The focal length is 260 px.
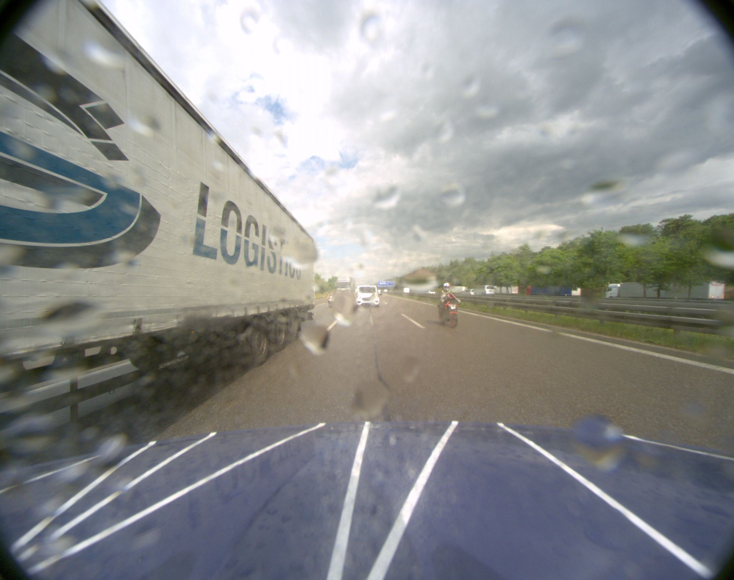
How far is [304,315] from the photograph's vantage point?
372 inches

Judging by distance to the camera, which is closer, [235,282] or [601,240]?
[235,282]

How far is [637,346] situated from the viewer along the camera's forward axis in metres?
6.63

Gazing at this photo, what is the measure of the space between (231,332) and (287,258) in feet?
9.36

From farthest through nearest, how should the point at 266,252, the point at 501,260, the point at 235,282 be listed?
the point at 501,260, the point at 266,252, the point at 235,282

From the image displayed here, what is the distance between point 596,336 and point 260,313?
31.5ft

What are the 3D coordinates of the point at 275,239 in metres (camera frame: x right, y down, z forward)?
(-2.28, -1.31, 6.31)

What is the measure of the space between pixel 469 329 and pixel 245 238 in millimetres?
8323

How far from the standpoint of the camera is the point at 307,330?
10990mm

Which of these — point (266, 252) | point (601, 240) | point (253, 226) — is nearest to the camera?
point (253, 226)

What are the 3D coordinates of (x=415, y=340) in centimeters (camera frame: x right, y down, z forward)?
(151, 152, 820)

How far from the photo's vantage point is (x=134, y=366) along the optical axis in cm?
287

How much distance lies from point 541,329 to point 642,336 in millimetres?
3021

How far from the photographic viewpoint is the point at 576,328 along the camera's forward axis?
881 centimetres

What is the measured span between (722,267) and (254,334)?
4474cm

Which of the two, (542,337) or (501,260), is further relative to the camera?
(501,260)

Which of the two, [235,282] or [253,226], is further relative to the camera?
[253,226]

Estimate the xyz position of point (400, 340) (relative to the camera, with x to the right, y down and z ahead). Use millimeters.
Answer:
(1035, 1515, 8223)

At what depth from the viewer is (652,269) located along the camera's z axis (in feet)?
128

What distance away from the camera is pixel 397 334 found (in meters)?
9.36

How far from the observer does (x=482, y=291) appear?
45230mm

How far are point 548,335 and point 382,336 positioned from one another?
5.36m

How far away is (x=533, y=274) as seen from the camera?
5479 cm
